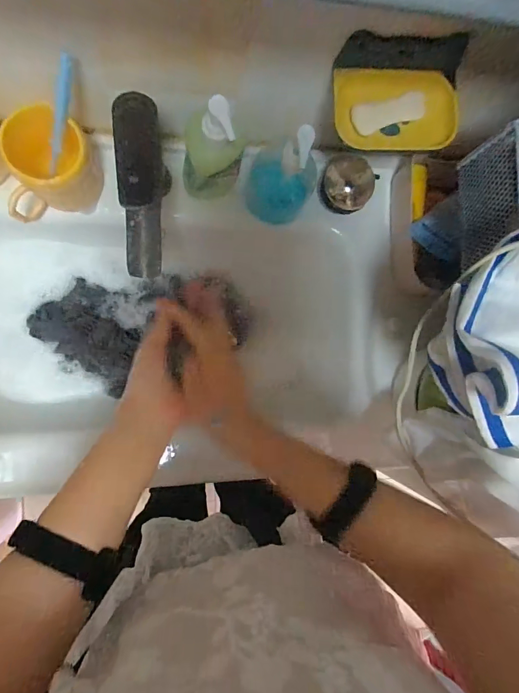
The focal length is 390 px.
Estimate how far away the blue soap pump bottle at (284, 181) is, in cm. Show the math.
Edges: (304, 124), (265, 223)
Actual size ≈ 13.5 cm
Apparent size = √((304 − 265)² + (223 − 124)²) = 106 px
Depth = focal length × actual size ÷ apparent size = 390 × 13.5 ÷ 106 = 49.7 cm
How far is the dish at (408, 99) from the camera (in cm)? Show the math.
Edges: (332, 91), (456, 91)
Actual size ≈ 13.2 cm
Apparent size = 456 − 332 = 124 px
Depth = focal length × actual size ÷ apparent size = 390 × 13.2 ÷ 124 = 41.5 cm
